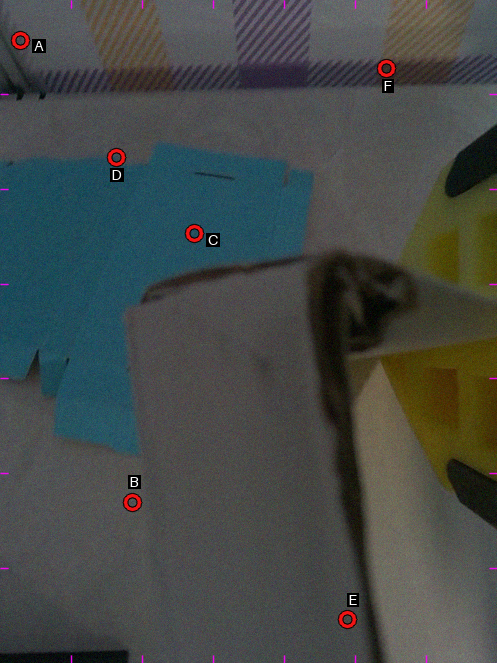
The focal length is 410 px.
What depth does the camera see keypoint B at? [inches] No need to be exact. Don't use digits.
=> eleven inches
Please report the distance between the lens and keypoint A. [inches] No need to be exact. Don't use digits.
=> twenty inches
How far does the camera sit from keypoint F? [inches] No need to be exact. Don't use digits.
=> twenty inches
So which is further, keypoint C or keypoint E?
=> keypoint C
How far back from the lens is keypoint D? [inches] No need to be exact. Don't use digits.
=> seventeen inches
